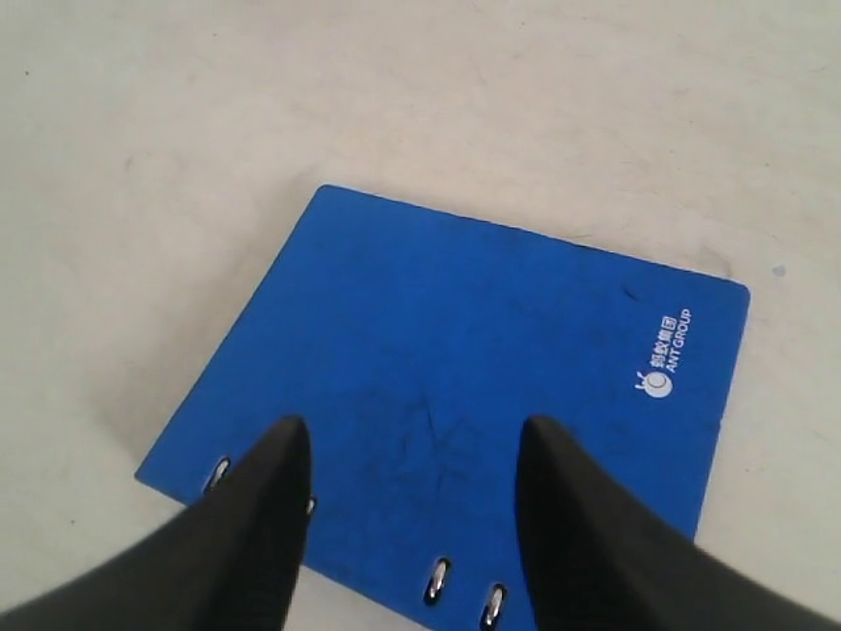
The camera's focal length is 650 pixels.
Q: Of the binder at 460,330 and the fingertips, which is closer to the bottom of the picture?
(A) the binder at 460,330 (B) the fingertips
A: B
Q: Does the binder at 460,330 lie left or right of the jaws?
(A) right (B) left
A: A
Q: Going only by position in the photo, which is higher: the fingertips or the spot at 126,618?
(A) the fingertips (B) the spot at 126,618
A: A
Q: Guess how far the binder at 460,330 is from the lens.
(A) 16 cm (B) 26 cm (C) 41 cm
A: B
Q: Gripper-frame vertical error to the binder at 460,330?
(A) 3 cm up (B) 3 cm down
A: B
